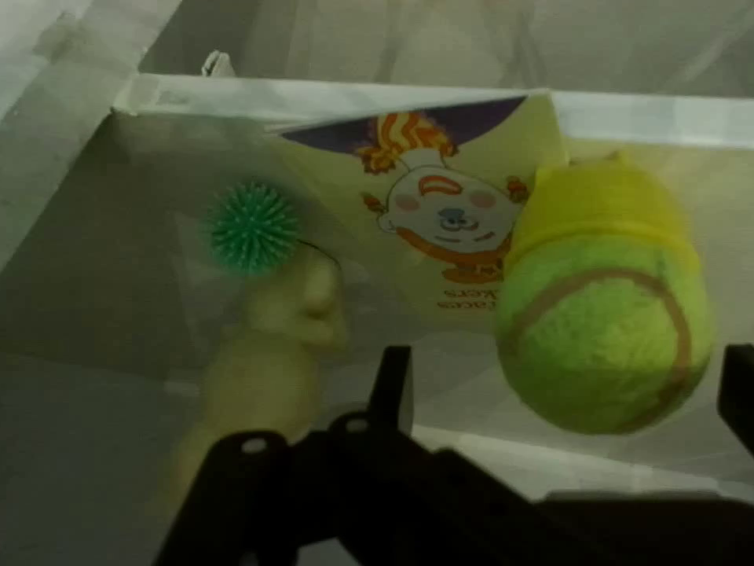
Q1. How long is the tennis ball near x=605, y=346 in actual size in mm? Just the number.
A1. 84

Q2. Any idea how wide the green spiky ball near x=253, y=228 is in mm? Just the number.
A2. 37

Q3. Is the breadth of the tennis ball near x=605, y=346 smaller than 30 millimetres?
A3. No

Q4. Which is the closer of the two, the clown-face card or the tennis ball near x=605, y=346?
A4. tennis ball

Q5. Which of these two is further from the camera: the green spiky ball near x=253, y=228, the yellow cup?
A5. green spiky ball

